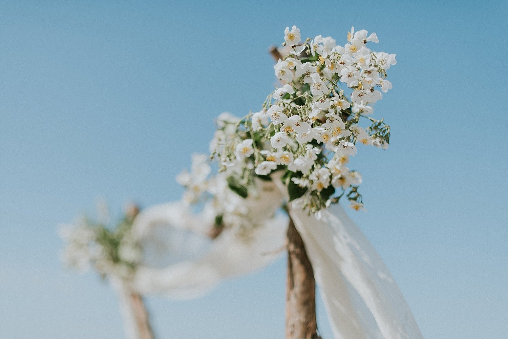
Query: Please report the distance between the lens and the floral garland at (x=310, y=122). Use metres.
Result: 1.069
